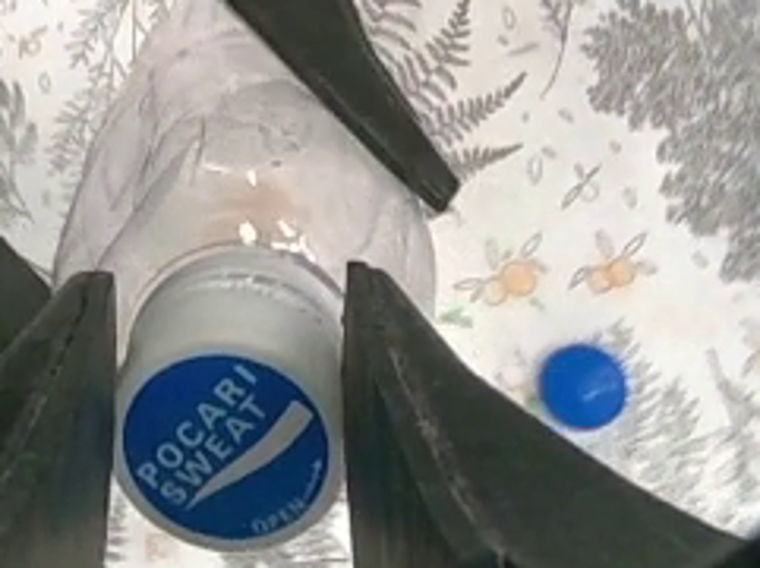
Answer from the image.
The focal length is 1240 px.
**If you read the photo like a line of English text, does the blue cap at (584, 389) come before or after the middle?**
after

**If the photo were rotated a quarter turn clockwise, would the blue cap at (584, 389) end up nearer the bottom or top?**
bottom

